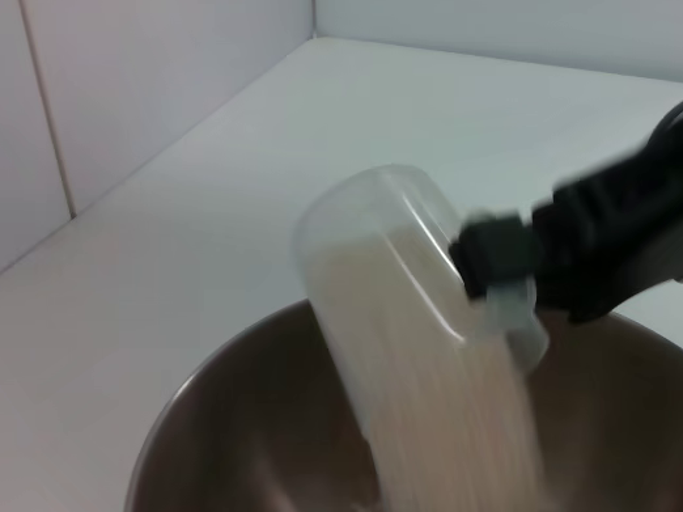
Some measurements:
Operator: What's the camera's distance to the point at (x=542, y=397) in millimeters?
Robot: 353 mm
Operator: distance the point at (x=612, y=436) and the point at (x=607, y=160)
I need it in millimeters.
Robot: 331 mm
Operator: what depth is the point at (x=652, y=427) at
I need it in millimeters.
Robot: 323 mm
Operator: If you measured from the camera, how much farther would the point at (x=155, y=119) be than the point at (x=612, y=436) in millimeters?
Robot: 289 mm
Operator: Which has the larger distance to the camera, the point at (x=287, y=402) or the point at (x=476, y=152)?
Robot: the point at (x=476, y=152)
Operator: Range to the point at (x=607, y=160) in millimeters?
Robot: 616 mm
